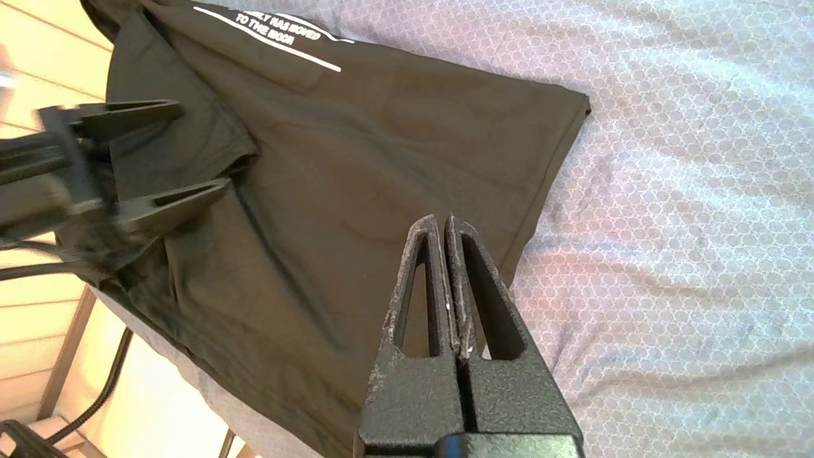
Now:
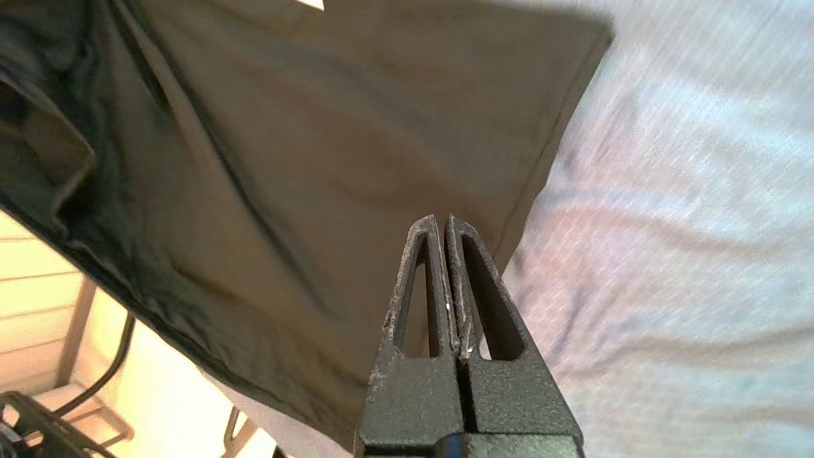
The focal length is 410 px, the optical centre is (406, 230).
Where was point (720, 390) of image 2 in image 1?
[689, 421]
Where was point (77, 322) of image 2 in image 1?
[66, 351]
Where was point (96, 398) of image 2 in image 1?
[79, 432]
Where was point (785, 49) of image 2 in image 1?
[730, 127]
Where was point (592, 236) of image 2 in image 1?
[574, 280]
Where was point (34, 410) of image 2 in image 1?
[29, 439]
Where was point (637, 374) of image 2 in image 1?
[616, 405]
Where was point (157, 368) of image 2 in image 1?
[146, 400]
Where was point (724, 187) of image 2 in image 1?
[686, 240]
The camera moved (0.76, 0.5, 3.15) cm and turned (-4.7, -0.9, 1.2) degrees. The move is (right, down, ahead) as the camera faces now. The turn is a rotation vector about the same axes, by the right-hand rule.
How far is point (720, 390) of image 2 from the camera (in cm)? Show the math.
Match in image 1: (689, 421)
Lens distortion: small
With the camera's turn undone = (689, 421) rotated by (4.7, 0.9, -1.2) degrees = (692, 378)
Parallax in x = 692 - 720 = -28 px
Pixels from centre = 692 - 406 = 286 px
Depth = (focal length * move right - pixels from centre * move ahead) / parallax = (410 * 0.76 - 286 * 3.15) / (-28) = (311.6 - 900.9) / (-28) = -589.3 / (-28) = 21.0 cm
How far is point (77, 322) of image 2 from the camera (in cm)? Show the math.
Match in image 1: (66, 351)
Lens distortion: small
With the camera's turn undone = (66, 351) rotated by (4.7, 0.9, -1.2) degrees = (86, 321)
Parallax in x = 86 - 77 = 9 px, too small to triangulate
Depth ≈ 135.9 cm
